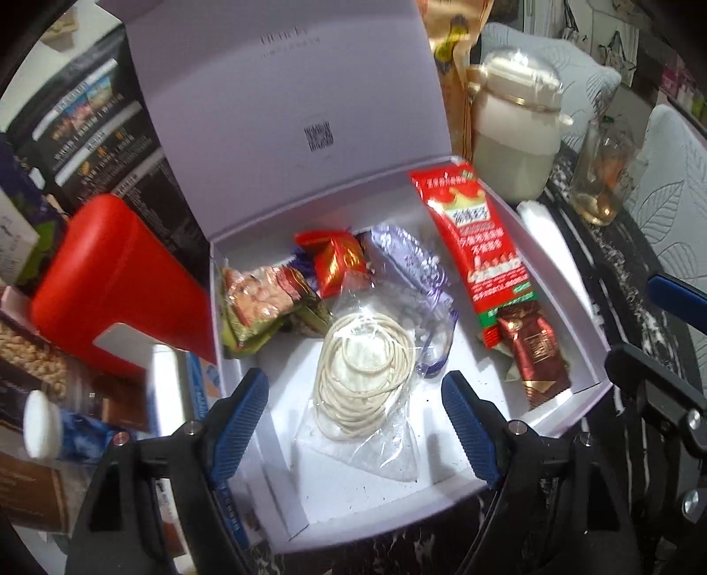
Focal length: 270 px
* **the maroon sachet at <538, 358> or the surface at <477, 405> in front:** surface at <477, 405>
* **larger camera distance the surface at <488, 423> or the surface at <324, 380>:** surface at <324, 380>
* **3D dist the surface at <530, 300> to the maroon sachet at <538, 358> (meters):** 0.035
* **the surface at <285, 347> distance from lens (meters):** 0.187
* **nearer of the surface at <283, 175> and the surface at <530, 300>:** surface at <530, 300>
* **camera range to the surface at <330, 74> (meters):** 0.134
